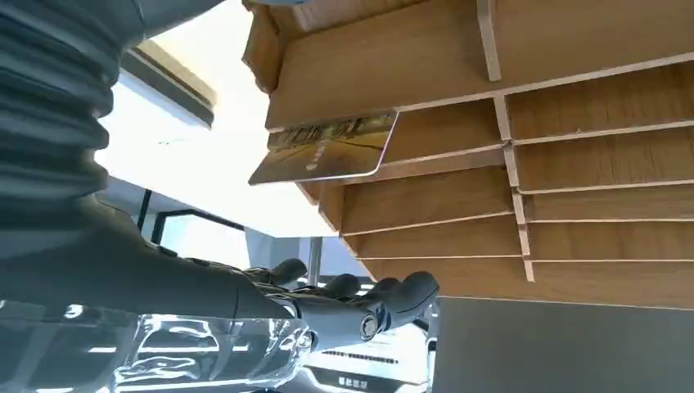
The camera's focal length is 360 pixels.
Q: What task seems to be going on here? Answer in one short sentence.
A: A robot hand seems to be putting a card into a wooden organizer or taking it out.
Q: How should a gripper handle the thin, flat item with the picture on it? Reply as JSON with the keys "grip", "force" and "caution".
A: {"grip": "pinch it by an exposed edge", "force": "light", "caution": "avoid bending it or scratching the printed face"}
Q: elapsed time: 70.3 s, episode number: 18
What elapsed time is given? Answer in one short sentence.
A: The elapsed time is 70.3 s.
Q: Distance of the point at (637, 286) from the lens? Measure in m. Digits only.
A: 0.182
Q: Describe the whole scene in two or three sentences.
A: A dark robotic hand and forearm, with a clear glossy covering on part of it, reach in from the left. A brown wooden unit with many compartments fills the upper right, and a thin card with a printed picture sticks out of its edge. Bright light and some blurred equipment are visible in the background.
